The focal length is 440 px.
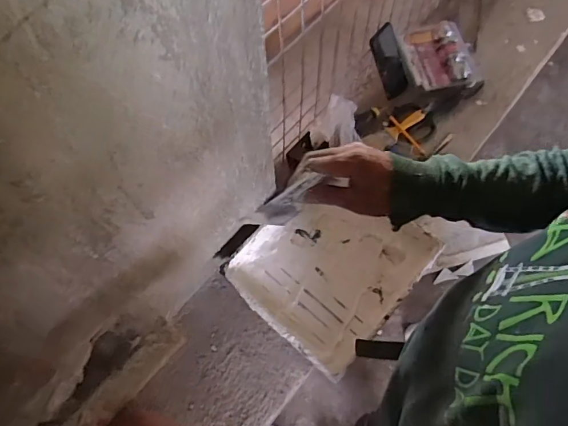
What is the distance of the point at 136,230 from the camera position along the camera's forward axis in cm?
59.2

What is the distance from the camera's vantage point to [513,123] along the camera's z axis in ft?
6.123

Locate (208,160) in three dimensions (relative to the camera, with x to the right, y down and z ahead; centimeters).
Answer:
(-10.7, -7.4, 62.4)

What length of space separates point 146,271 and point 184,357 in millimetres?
232

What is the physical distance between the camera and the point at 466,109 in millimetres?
1059

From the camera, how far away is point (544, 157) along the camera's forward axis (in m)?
0.465

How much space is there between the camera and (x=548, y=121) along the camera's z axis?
1.858m

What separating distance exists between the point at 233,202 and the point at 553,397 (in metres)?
0.596

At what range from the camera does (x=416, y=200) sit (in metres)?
0.487

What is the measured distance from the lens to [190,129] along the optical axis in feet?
1.838

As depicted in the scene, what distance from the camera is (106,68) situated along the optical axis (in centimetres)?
40.7

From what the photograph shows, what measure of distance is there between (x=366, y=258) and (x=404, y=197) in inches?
16.85

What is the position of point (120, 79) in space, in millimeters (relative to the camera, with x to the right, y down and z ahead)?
(-158, -130, 429)

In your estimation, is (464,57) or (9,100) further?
(464,57)

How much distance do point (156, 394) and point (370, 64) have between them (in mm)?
881

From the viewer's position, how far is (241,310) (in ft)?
2.823

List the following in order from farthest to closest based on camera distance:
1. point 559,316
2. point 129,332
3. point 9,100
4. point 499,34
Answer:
1. point 499,34
2. point 129,332
3. point 9,100
4. point 559,316

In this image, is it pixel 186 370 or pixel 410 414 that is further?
pixel 186 370

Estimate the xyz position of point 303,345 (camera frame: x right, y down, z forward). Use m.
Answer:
(0.034, 0.229, 0.762)

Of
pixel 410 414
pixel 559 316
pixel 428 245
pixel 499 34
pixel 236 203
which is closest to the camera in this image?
pixel 559 316

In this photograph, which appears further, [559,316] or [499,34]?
[499,34]

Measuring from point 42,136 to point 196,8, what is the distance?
0.194 metres

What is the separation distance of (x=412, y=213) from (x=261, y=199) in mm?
404
